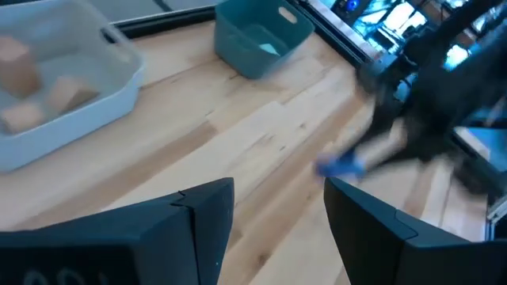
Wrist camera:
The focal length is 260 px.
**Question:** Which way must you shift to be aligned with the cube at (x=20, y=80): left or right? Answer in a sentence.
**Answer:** Relative to the end effector, the cube at (x=20, y=80) falls on the left.

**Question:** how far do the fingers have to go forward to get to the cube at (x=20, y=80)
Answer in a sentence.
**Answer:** Depth-wise, along the approach, the cube at (x=20, y=80) lies in front of the fingers by 20.3 cm.

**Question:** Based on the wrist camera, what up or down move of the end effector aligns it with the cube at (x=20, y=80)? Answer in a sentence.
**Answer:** In the wrist view, the vertical jog that puts the tool tip in line with the cube at (x=20, y=80) is 2.6 cm up.

